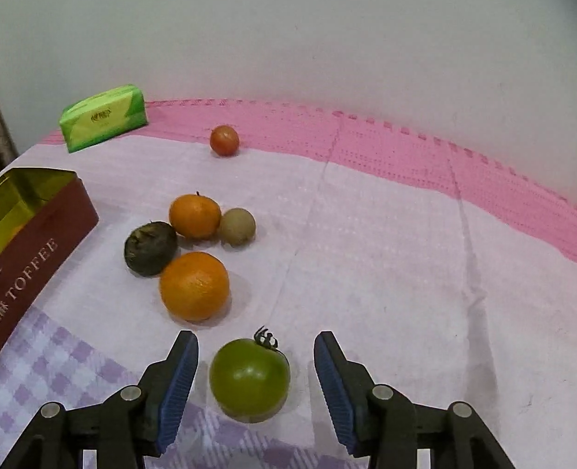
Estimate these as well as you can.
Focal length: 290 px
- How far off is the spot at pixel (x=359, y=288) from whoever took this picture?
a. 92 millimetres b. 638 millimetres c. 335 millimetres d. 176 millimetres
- d. 176 millimetres
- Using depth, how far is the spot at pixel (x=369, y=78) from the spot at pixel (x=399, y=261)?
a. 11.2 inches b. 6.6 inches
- a. 11.2 inches
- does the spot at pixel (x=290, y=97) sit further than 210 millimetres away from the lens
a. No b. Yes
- b. Yes
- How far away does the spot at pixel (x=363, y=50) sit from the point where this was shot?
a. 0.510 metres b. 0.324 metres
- b. 0.324 metres
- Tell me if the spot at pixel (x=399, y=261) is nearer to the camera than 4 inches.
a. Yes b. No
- b. No
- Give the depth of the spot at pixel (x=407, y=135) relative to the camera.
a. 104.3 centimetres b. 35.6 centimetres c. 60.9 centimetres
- b. 35.6 centimetres
